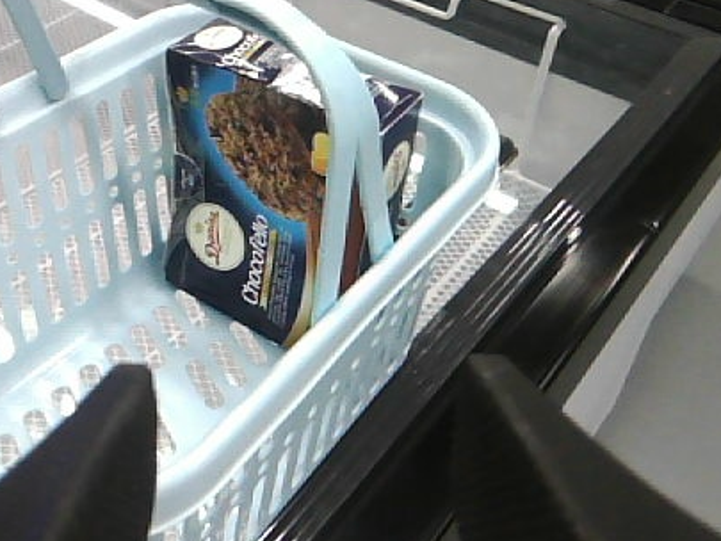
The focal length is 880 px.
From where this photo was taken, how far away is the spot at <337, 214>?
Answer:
30.5 centimetres
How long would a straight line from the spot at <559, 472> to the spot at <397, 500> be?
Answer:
34.5 centimetres
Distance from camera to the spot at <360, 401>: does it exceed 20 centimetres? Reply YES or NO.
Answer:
YES
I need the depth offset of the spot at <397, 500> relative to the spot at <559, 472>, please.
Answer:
33.4 centimetres
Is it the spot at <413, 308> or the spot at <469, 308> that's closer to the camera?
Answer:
The spot at <413, 308>
